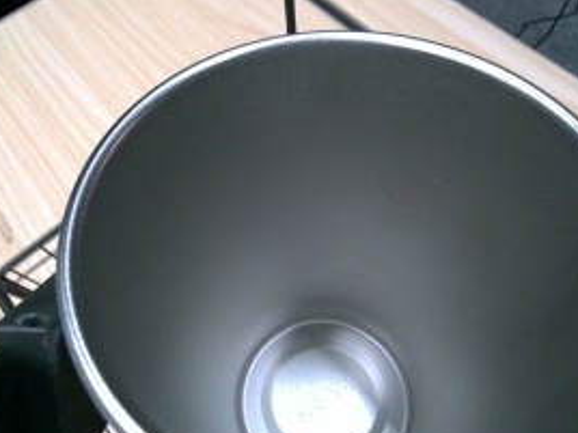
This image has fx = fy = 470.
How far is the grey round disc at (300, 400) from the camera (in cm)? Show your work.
Actual span ≈ 4.4 cm
Edges: (242, 400), (406, 400)
Apparent span = 406 - 242 = 164 px
Distance from the camera = focal length * actual span / apparent span = 470 * 4.4 / 164 = 12.6 cm
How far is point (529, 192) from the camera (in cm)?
8.3
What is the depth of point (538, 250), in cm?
8.3
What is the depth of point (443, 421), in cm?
10.2
